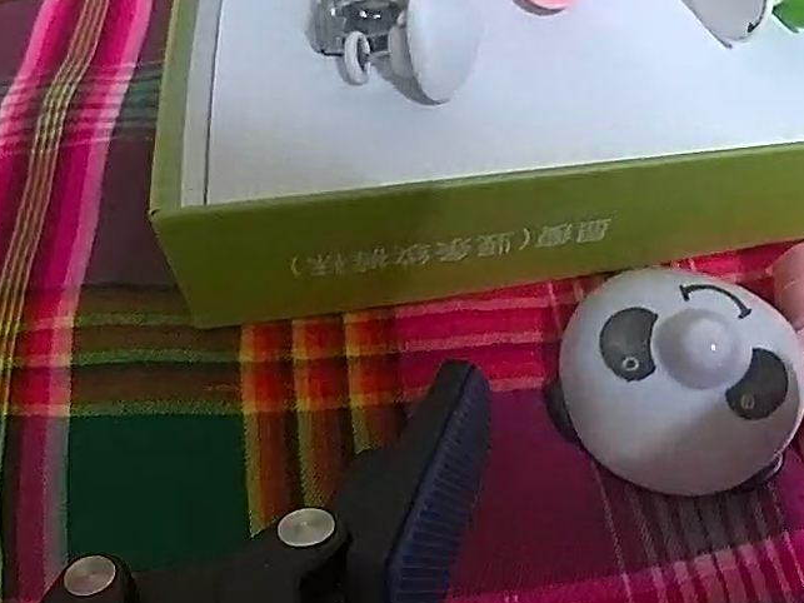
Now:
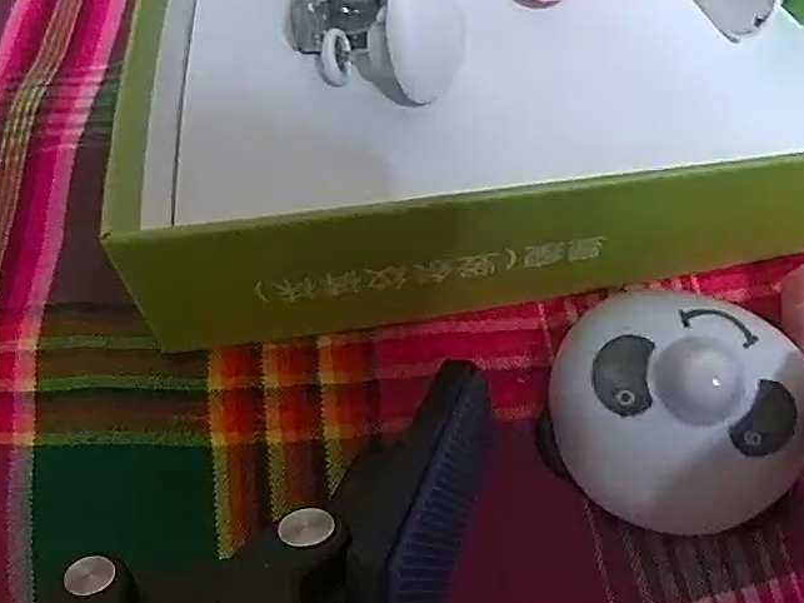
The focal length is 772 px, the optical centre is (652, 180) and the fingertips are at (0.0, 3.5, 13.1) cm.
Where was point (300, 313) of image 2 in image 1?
[330, 288]
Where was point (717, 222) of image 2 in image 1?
[714, 206]
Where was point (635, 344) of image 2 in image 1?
[639, 316]
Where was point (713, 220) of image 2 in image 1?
[711, 204]
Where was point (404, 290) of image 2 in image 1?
[427, 267]
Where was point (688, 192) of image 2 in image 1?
[687, 177]
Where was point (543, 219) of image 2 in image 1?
[554, 201]
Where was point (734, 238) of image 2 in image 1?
[730, 222]
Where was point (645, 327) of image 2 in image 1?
[647, 300]
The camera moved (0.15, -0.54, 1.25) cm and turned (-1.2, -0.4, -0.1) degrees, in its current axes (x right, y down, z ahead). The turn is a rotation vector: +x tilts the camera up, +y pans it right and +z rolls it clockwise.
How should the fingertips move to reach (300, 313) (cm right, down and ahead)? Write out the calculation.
Match in image 1: (330, 288)
Lens distortion: too large to triangulate
Depth: about 11.9 cm
Right of the camera: about -5.9 cm
Down from the camera: about 2.2 cm
From the fingertips = (right, down, depth) - fingertips = (-5.9, 2.2, 11.9) - (0.0, 3.5, 13.1) = (-5.9, -1.3, -1.2) cm
Would the fingertips close on that exact spot? no
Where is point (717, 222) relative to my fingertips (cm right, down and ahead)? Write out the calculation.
Match in image 1: (714, 206)
Lens distortion: small
Corrected for the turn = (714, 206) rotated by (1.2, 0.4, 0.1) degrees = (719, 190)
Shift in y = 190 - 222 = -32 px
Pixels from centre = 190 - 180 = 10 px
Depth = (focal length * move down - pixels from centre * move ahead) / shift = (772 * (-0.54) - 10 * 1.25) / (-32) = (-416.88 - 12.5) / (-32) = -429.38 / (-32) = 13.4 cm
Right of the camera = (x - centre x) * depth / focal length = (717 - 652) * 13.4 / 772 = 1.1 cm
Down from the camera = (y - centre y) * depth / focal length = (222 - 180) * 13.4 / 772 = 0.7 cm
From the fingertips = (right, down, depth) - fingertips = (1.1, 0.7, 13.4) - (0.0, 3.5, 13.1) = (1.1, -2.8, 0.3) cm
Would the fingertips close on that exact spot? no
